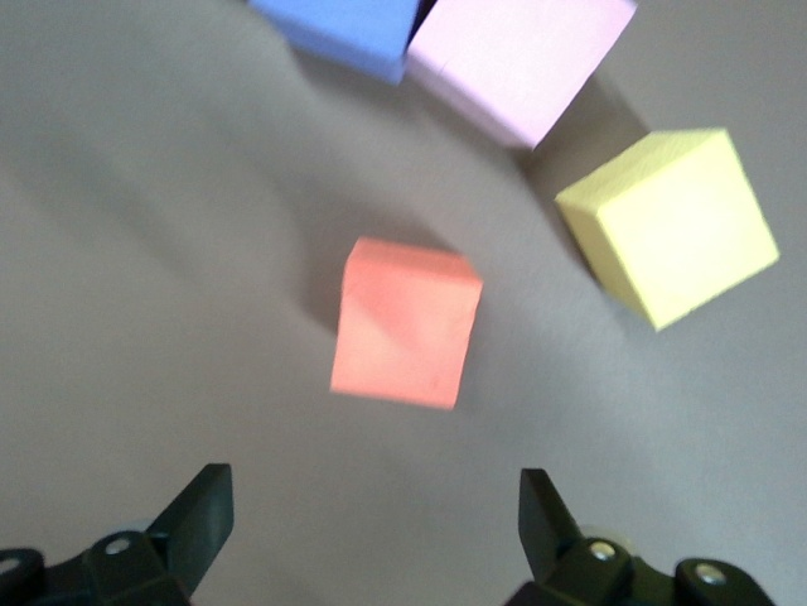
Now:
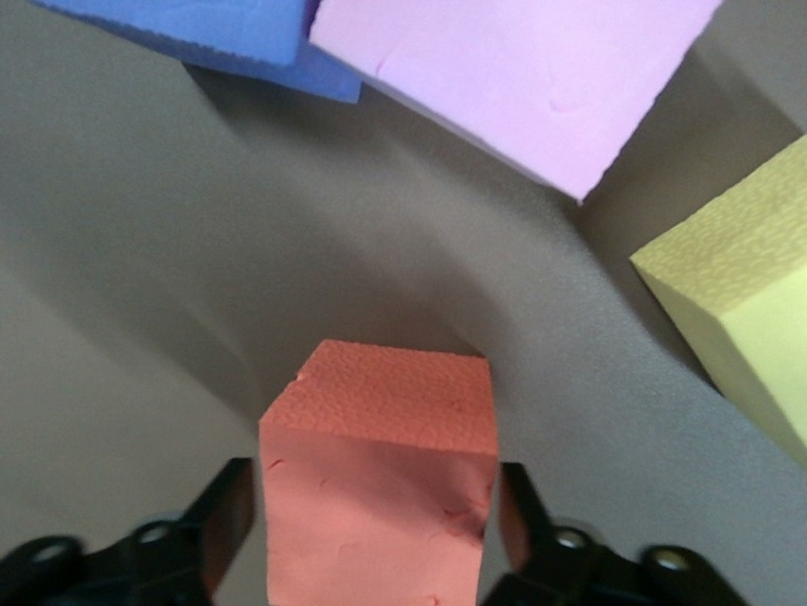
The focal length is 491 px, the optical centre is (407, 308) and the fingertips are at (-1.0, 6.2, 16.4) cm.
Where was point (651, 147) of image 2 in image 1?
[570, 130]
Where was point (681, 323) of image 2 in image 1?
[579, 236]
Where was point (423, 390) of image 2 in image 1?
[430, 262]
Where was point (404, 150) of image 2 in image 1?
[426, 118]
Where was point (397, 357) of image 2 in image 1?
[410, 249]
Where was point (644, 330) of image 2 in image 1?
[560, 244]
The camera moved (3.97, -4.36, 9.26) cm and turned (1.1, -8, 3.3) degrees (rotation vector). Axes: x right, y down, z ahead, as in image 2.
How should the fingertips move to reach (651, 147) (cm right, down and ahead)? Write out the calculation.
Match in image 1: (570, 130)
Lens distortion: small
With the camera's turn undone = (570, 130) rotated by (-1.1, 8, -3.3) degrees = (638, 119)
Shift in y = 119 − 147 = -28 px
Pixels from centre = 119 − 308 = -189 px
Depth = (focal length × move down − pixels from centre × move ahead) / shift = (491 × (-4.36) − (-189) × 9.26) / (-28) = (-2140.76 − (-1750.14)) / (-28) = -390.62 / (-28) = 14.0 cm
Right of the camera = (x − centre x) × depth / focal length = (651 − 407) × 14.0 / 491 = 7.0 cm
Down from the camera = (y − centre y) × depth / focal length = (147 − 308) × 14.0 / 491 = -4.6 cm
Offset = (right, down, depth) − fingertips = (7.0, -4.6, 14.0) − (-1.0, 6.2, 16.4) = (8.0, -10.8, -2.4) cm
Would closing now pinch that exact spot? no
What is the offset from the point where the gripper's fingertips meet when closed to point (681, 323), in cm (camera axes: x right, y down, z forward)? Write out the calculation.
Match in image 1: (579, 236)
Lens distortion: small
With the camera's turn undone = (579, 236) rotated by (-1.1, 8, -3.3) degrees = (655, 229)
Shift in y = 229 − 323 = -94 px
Pixels from centre = 229 − 308 = -79 px
Depth = (focal length × move down − pixels from centre × move ahead) / shift = (491 × (-4.36) − (-79) × 9.26) / (-94) = (-2140.76 − (-731.54)) / (-94) = -1409.22 / (-94) = 15.0 cm
Right of the camera = (x − centre x) × depth / focal length = (681 − 407) × 15.0 / 491 = 8.4 cm
Down from the camera = (y − centre y) × depth / focal length = (323 − 308) × 15.0 / 491 = 0.5 cm
Offset = (right, down, depth) − fingertips = (8.4, 0.5, 15.0) − (-1.0, 6.2, 16.4) = (9.4, -5.7, -1.4) cm
Would closing now pinch that exact spot? no
